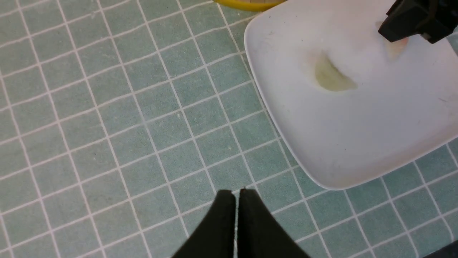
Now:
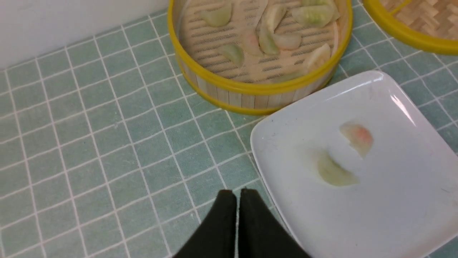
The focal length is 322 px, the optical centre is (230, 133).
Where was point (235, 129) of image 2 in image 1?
[228, 26]
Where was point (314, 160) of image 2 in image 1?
[311, 63]
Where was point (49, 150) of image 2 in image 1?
[18, 39]
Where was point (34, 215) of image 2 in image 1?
[8, 108]
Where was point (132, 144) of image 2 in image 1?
[112, 37]
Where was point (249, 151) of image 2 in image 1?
[242, 51]
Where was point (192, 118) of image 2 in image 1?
[179, 10]
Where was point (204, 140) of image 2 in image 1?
[192, 37]
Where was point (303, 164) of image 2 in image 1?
[299, 67]
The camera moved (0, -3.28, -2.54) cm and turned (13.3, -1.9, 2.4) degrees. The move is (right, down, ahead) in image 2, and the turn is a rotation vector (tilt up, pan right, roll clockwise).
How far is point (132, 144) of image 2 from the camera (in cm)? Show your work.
Match in image 1: (112, 37)
Lens distortion: small
With the camera's turn undone = (112, 37) rotated by (-13.3, 1.9, -2.4) degrees = (126, 120)
Shift in y = 120 - 144 = -24 px
Pixels from centre = 120 - 133 = -13 px
Depth = (focal length · move down - pixels from centre · move ahead) / shift = (322 · (-3.28) - (-13) · (-2.54)) / (-24) = (-1056.16 - 33.02) / (-24) = -1089.18 / (-24) = 45.4 cm
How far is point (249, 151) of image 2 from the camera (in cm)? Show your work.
Match in image 1: (242, 51)
Lens distortion: small
With the camera's turn undone = (242, 51) rotated by (-13.3, 1.9, -2.4) degrees = (250, 127)
Shift in y = 127 - 151 = -24 px
Pixels from centre = 127 - 133 = -6 px
Depth = (focal length · move down - pixels from centre · move ahead) / shift = (322 · (-3.28) - (-6) · (-2.54)) / (-24) = (-1056.16 - 15.24) / (-24) = -1071.4 / (-24) = 44.6 cm
